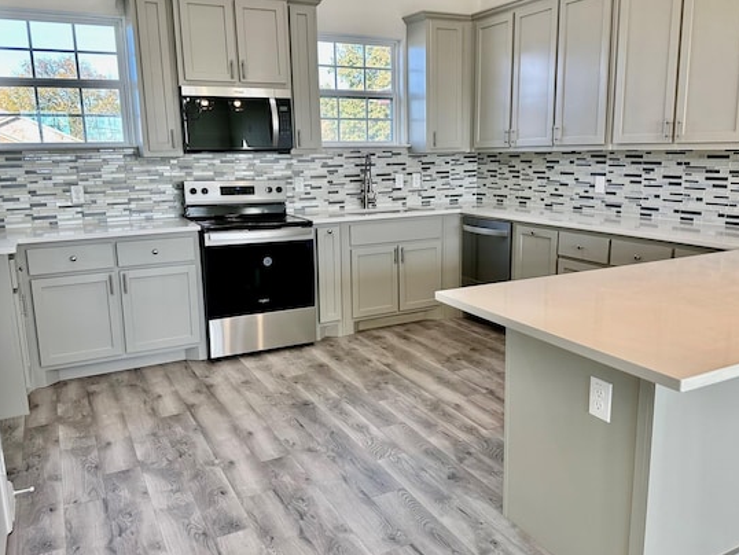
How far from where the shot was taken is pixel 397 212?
15.2 feet

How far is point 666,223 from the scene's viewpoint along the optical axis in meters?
3.77

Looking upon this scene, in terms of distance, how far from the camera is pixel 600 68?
3.83 metres

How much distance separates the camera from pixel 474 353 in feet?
13.1

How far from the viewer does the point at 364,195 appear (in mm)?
4832

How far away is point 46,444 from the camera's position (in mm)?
2871

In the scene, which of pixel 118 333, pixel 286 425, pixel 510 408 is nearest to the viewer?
pixel 510 408

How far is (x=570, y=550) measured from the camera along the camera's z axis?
1910mm

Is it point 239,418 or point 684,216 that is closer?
point 239,418

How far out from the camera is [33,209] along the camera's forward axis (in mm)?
3870

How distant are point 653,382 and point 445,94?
374cm

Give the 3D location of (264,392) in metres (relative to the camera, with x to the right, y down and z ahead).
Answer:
(-0.59, 0.64, 3.44)

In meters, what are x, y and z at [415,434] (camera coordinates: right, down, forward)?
(0.22, 0.75, 2.89)

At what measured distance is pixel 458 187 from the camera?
532 cm

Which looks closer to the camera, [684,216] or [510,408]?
[510,408]

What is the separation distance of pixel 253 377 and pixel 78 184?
170 centimetres

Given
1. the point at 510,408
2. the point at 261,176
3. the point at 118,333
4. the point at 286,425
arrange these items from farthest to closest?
the point at 261,176, the point at 118,333, the point at 286,425, the point at 510,408

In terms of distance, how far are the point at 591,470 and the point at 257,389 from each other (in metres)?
2.13

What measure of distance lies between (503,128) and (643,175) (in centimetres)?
113

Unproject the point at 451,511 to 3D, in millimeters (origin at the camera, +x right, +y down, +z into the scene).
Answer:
(304, 870, 2264)

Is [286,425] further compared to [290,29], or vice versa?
[290,29]

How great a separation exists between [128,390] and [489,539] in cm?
229

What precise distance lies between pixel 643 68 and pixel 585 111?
0.47 meters
